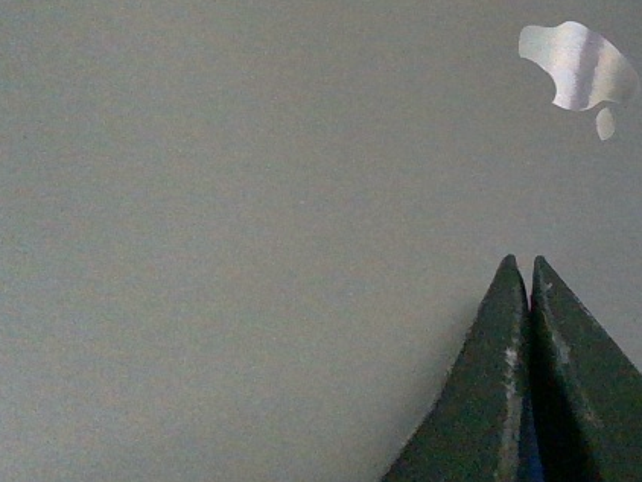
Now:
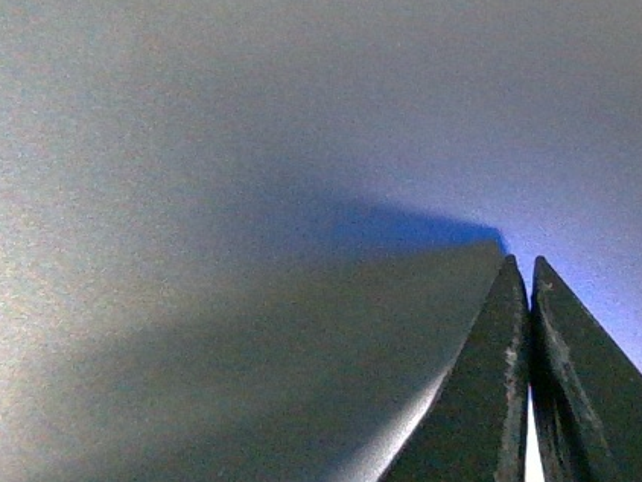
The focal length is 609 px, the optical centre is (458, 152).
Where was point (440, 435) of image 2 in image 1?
on the gripper
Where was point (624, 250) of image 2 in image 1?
hidden
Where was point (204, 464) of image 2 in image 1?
out of view
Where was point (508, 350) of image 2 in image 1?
on the gripper
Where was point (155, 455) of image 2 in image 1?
out of view
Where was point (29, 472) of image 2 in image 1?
out of view
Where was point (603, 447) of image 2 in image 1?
on the gripper
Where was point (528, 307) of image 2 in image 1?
on the gripper
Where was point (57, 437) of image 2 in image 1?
out of view
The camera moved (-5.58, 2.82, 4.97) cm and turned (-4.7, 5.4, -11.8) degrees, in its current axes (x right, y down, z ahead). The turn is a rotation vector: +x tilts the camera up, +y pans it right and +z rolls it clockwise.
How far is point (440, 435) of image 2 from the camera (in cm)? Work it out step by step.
Same point in image 1: it moves with the camera, so can't triangulate
Depth by eye ≈ 6.2 cm
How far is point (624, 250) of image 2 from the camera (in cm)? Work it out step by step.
Same point in image 1: hidden, so can't triangulate
Depth by eye ≈ 12.2 cm
